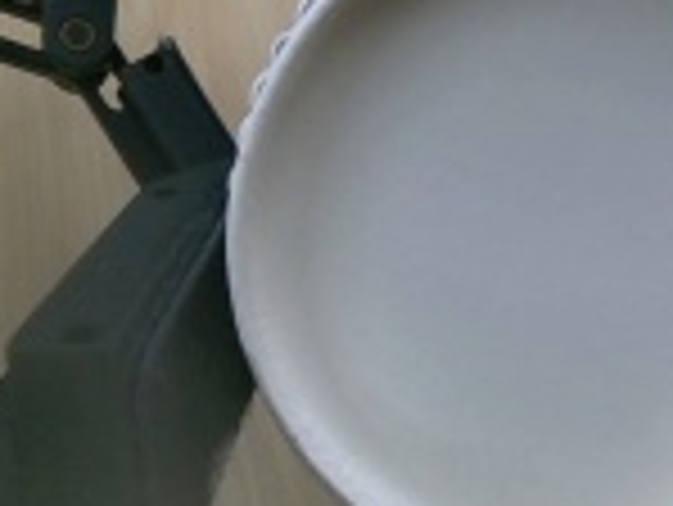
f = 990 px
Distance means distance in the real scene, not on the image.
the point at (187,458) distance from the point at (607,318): 3.5 cm
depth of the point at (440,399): 8.2 cm
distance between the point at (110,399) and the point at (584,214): 3.9 cm
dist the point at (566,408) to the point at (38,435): 4.0 cm
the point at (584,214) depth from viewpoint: 7.8 cm
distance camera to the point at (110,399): 7.2 cm
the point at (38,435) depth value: 7.4 cm
